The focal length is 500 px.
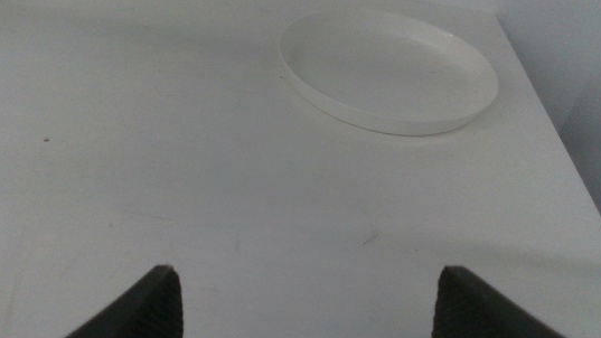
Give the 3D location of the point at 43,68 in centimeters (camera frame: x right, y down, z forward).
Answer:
(-19.6, -7.6, 37.9)

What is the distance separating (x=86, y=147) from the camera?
317 millimetres

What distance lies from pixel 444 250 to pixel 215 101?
19.5 centimetres

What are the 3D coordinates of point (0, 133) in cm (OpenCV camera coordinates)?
(-18.9, -2.2, 31.2)

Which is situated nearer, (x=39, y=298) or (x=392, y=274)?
(x=39, y=298)

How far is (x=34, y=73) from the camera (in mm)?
371

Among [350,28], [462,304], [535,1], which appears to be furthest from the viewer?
[535,1]

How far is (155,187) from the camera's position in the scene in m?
0.297

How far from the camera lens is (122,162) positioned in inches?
12.20

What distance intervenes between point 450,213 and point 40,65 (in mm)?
317

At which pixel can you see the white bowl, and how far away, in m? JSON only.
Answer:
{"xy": [387, 69], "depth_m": 0.449}

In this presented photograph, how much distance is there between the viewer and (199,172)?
31.3 centimetres

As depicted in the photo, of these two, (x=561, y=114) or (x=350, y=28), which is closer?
(x=350, y=28)

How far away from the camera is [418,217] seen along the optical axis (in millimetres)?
310

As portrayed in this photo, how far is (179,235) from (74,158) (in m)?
0.092

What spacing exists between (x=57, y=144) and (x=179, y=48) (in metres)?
0.156

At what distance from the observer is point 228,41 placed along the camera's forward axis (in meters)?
0.456

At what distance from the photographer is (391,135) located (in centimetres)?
37.4
